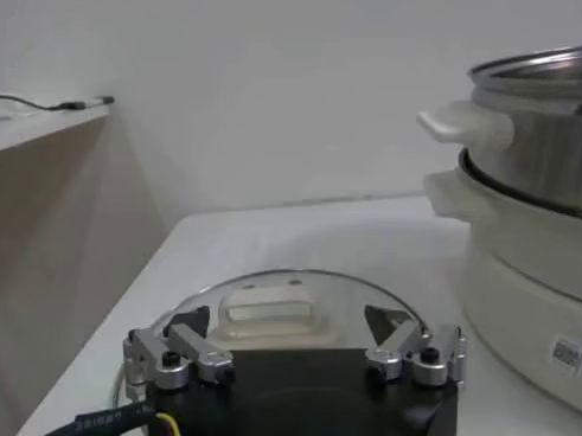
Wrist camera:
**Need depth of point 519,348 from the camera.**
29.1 cm

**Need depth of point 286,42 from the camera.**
58.9 cm

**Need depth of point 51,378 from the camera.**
88.0 cm

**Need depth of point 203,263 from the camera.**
52.3 cm

